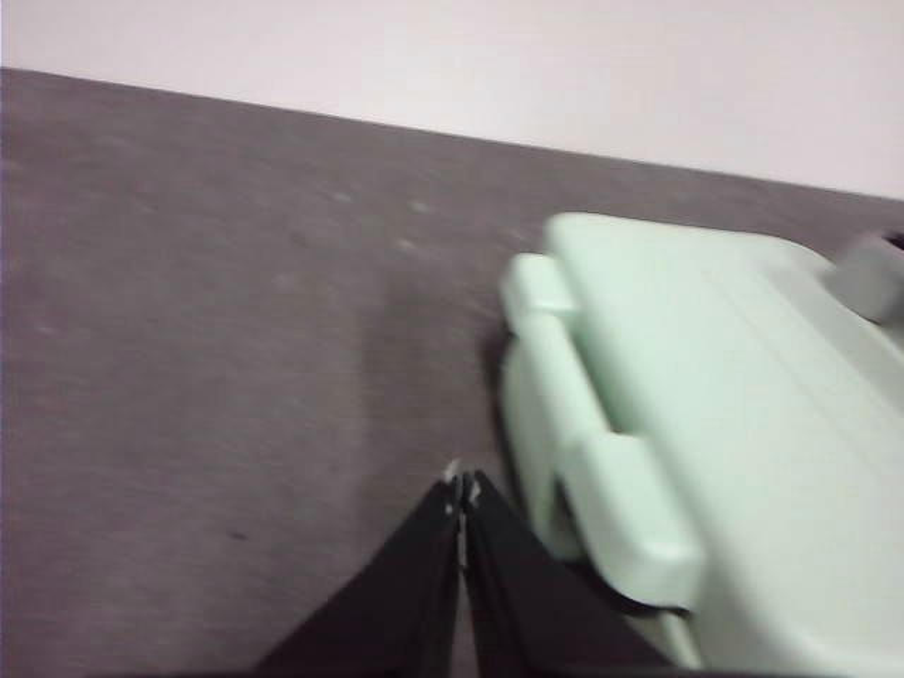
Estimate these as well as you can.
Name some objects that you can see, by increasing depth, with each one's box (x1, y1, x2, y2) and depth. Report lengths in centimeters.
pale green plastic box: [501, 213, 904, 678]; 22.3 cm
gray object: [3, 71, 904, 678]; 35.0 cm

